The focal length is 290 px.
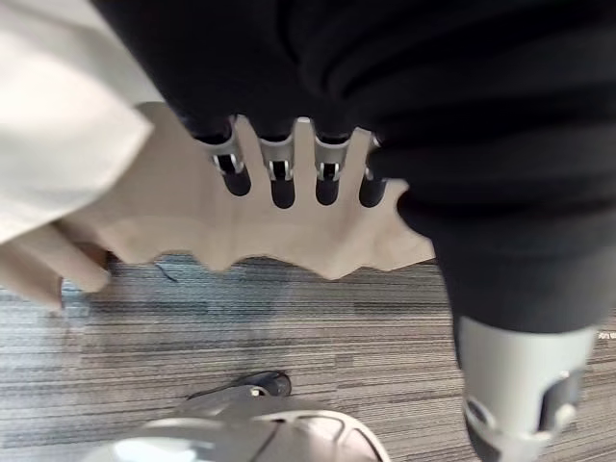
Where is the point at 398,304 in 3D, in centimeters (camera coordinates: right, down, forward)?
(17.9, 13.7, 61.8)

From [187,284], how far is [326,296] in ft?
0.856

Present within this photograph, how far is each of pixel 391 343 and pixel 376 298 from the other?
91mm

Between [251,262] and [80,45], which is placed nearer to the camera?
[80,45]

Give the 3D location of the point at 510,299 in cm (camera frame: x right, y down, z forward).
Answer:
(3.3, 1.0, 4.9)

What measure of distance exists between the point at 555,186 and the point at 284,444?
9.10 inches

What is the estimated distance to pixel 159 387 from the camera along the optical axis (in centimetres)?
47.0

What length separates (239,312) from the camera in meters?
0.527

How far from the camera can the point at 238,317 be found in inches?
20.65

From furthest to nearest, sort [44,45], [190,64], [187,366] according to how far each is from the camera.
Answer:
[187,366] → [44,45] → [190,64]

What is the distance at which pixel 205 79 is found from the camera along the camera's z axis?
68 mm

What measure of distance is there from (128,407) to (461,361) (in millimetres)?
561

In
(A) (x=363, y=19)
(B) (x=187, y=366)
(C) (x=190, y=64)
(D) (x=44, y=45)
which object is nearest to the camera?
(A) (x=363, y=19)

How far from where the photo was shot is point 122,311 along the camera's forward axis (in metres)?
0.489

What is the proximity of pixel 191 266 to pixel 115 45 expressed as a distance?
1.407ft

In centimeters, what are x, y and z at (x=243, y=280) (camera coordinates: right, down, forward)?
(-13.6, 7.6, 54.4)

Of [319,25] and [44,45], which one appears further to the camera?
[44,45]

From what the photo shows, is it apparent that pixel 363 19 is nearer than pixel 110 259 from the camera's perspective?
Yes

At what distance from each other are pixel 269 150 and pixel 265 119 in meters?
0.058

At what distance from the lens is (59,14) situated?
0.440ft

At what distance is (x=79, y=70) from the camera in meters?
0.151

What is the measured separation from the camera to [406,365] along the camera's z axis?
583mm

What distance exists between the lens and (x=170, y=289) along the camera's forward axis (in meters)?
0.514
